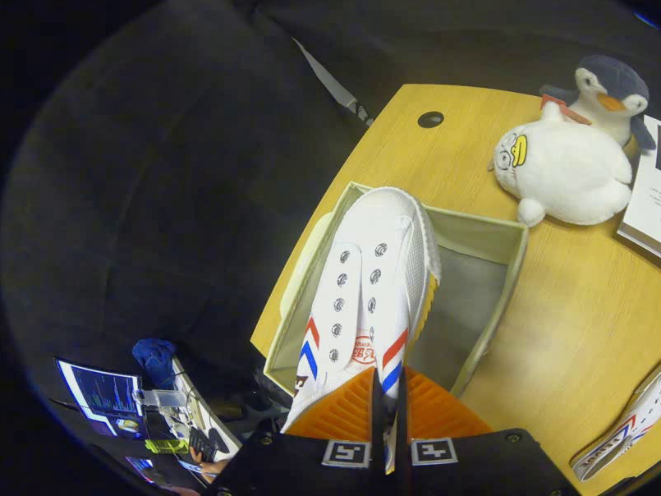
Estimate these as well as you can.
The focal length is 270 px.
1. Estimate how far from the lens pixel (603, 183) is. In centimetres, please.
About 18.0 centimetres from the camera.
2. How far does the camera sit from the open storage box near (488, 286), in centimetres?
The camera is 31.4 centimetres from the open storage box near (488, 286).
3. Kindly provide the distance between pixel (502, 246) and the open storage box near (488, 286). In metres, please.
About 0.104 metres.
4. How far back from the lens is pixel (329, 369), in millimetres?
The camera is 137 millimetres from pixel (329, 369).
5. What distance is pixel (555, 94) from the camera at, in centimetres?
Approximately 22.4 centimetres.
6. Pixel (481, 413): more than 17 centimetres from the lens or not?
Yes
